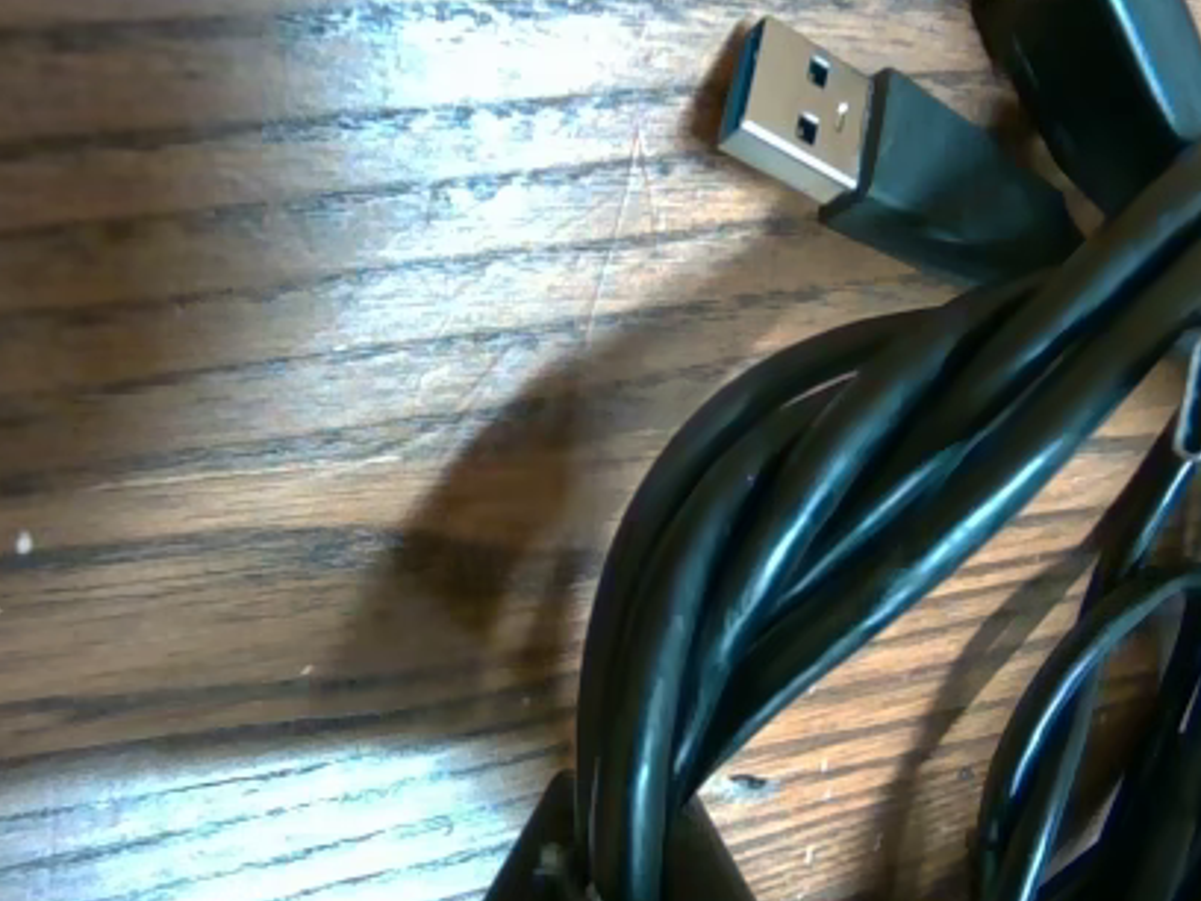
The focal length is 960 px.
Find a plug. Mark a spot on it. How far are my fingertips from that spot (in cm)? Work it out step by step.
Where the fingertips would meet: at (632, 826), depth ~ 9.5 cm
Plug: at (852, 133), depth ~ 9.0 cm
Forward = object depth - fingertip depth = 9.0 - 9.5 = -0.5 cm
Right of the fingertips ~ 2.1 cm
Down from the fingertips ~ -6.7 cm
Straight-line distance = sqrt(forward**2 + right**2 + down**2) = sqrt((-0.5)**2 + 2.1**2 + (-6.7)**2) = 7.0 cm
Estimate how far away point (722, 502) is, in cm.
8.2
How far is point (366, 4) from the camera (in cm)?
7.2
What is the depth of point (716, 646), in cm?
7.9
